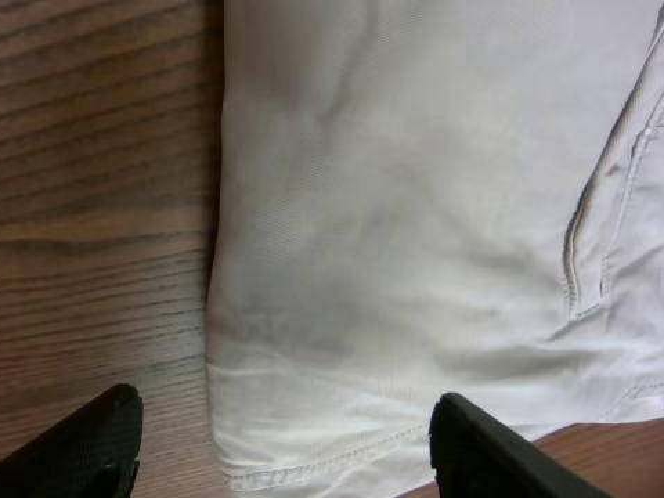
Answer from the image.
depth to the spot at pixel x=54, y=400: 184 millimetres.
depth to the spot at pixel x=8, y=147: 140 millimetres.
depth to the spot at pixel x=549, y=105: 173 millimetres.
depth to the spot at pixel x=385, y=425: 203 millimetres.
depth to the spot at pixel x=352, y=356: 181 millimetres.
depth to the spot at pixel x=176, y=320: 183 millimetres.
